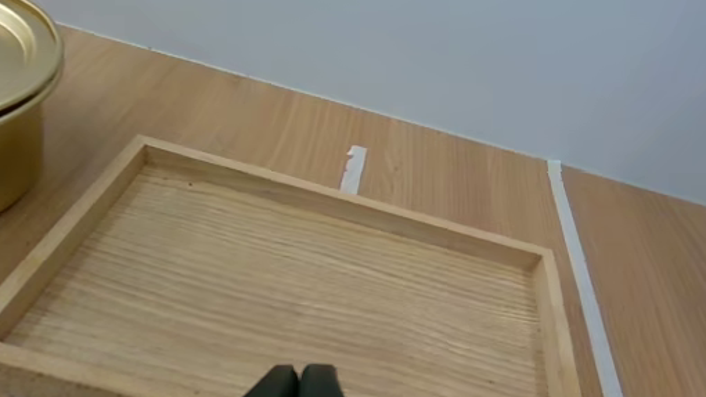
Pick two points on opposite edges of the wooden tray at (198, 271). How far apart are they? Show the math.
True size ~ 25.9 cm
Opposite edges: (31, 254), (579, 396)
Apparent size = sqrt((579 - 31)**2 + (396 - 254)**2) = 566 px
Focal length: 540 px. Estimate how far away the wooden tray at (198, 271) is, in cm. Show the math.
Depth = focal length * true size / apparent size = 540 * 25.9 / 566 = 24.7 cm
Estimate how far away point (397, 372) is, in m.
0.257
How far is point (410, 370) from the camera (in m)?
0.260
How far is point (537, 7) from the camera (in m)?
0.383
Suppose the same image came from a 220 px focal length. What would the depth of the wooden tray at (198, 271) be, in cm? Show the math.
Depth = focal length * true size / apparent size = 220 * 25.9 / 566 = 10.1 cm
